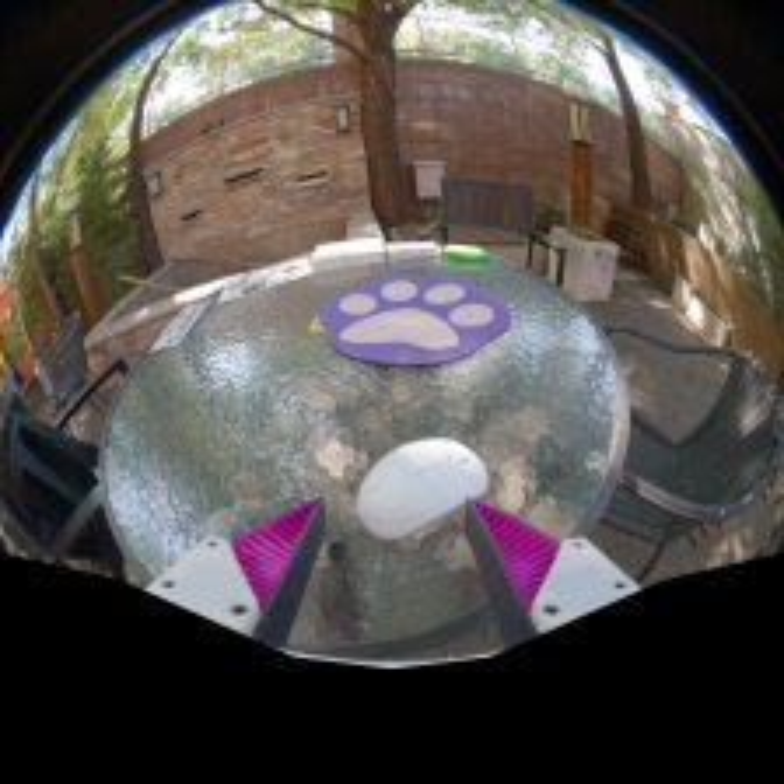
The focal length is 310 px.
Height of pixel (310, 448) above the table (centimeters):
0
